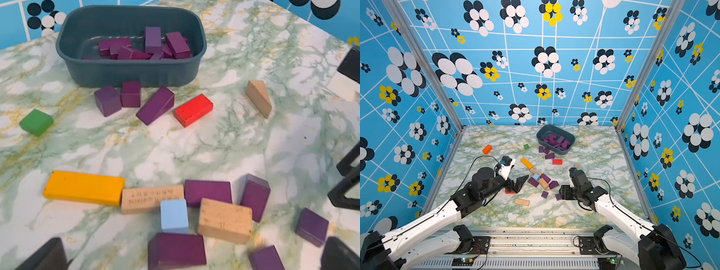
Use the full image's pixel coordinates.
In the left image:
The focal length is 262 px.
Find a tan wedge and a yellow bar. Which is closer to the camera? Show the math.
Tan wedge: at (258, 97), depth ≈ 44.3 cm
Yellow bar: at (84, 187), depth ≈ 32.0 cm
Depths: 32.0 < 44.3
Answer: yellow bar
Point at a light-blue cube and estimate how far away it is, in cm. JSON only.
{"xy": [174, 215], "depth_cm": 29.4}
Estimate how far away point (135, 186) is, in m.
0.344
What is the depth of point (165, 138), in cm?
39.8
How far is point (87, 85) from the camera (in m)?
0.439
